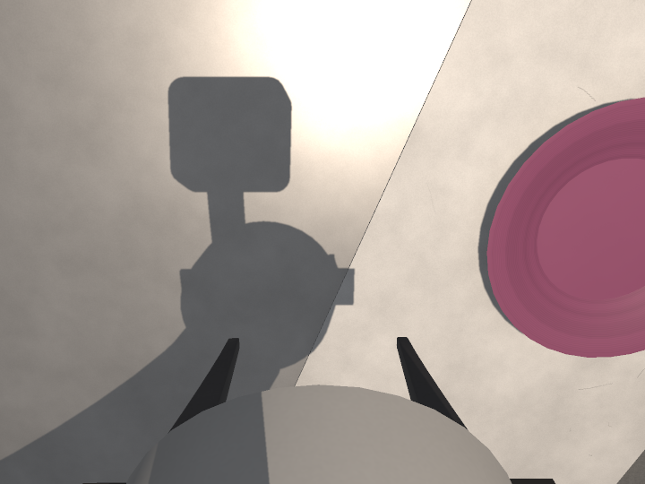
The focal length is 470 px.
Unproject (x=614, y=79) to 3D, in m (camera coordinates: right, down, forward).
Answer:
(0.180, -0.100, 0.287)

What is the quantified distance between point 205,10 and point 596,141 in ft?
0.817

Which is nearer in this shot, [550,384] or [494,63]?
[494,63]

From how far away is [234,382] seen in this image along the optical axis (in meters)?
0.368

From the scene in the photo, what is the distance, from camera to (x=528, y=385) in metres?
0.367

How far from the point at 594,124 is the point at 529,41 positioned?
2.47 inches

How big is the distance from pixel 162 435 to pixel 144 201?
0.657 feet

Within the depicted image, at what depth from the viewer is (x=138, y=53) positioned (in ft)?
0.927

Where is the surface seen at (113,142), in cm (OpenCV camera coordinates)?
(-13.5, -6.4, 30.1)

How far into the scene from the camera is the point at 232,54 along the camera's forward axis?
0.928 feet

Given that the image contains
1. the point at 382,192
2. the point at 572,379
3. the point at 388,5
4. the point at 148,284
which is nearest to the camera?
the point at 388,5

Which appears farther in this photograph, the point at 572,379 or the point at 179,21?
the point at 572,379

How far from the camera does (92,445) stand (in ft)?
1.279

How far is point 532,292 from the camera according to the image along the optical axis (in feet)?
1.071

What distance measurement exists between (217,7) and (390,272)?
202 millimetres

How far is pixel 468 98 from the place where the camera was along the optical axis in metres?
0.290

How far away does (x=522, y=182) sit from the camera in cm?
29.2
